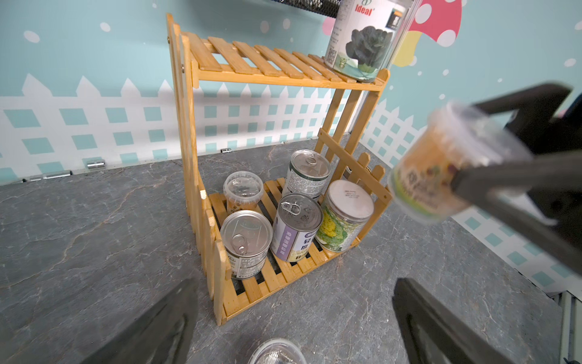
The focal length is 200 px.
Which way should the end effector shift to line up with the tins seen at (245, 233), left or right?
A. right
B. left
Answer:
B
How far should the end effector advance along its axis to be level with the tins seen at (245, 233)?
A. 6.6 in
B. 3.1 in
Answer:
A
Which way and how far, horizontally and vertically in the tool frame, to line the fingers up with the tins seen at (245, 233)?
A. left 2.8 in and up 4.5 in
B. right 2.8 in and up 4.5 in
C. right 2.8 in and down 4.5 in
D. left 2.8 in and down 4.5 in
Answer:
D
